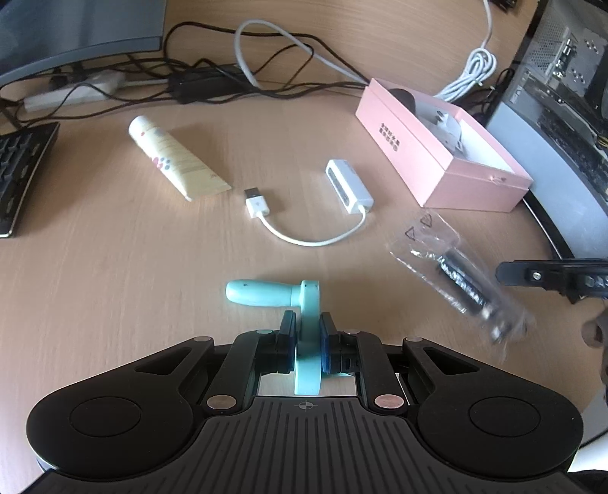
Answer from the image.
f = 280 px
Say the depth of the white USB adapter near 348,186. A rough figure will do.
24 cm
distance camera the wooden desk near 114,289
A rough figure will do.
15 cm
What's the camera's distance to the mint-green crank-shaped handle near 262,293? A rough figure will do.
17 cm
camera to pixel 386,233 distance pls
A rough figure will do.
24 cm
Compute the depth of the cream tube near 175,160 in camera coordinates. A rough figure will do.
21 cm
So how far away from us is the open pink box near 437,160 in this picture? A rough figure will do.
25 cm
